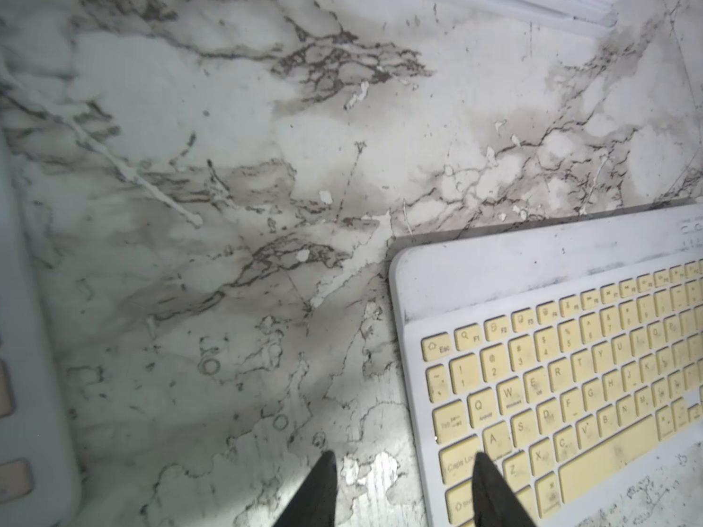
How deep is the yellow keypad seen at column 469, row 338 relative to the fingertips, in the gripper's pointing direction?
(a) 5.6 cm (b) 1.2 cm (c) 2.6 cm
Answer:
(a)
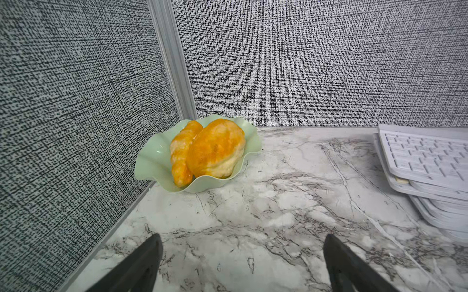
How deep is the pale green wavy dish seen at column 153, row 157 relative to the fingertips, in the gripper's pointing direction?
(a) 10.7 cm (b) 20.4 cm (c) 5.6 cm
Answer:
(b)
